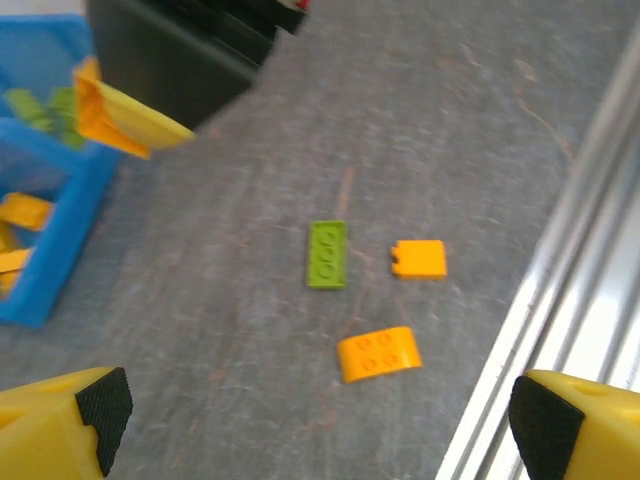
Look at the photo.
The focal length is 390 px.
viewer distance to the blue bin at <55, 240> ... 359 millimeters
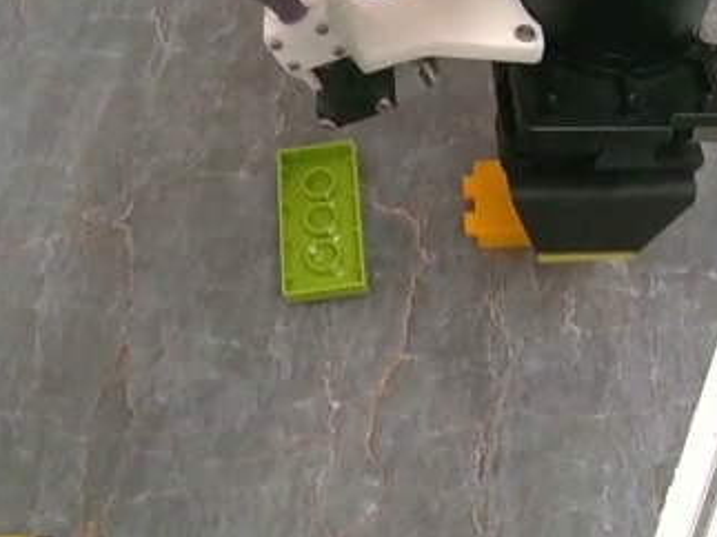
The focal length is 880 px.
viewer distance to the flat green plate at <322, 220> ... 350 millimeters
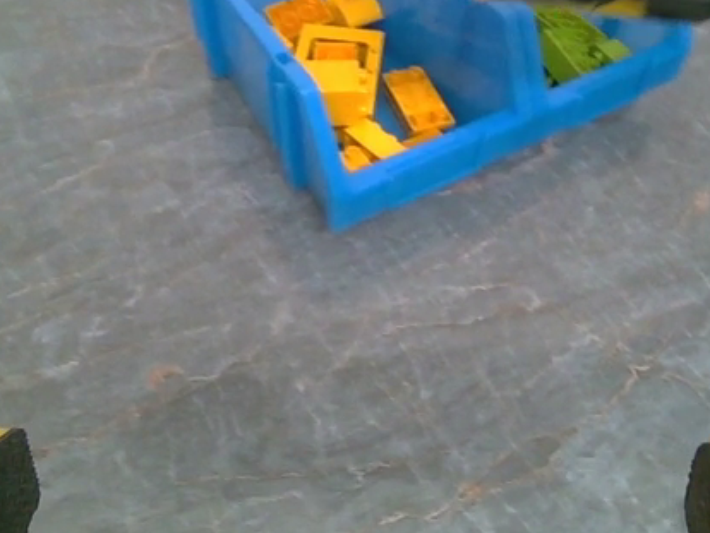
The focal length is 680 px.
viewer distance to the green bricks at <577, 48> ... 514 millimeters
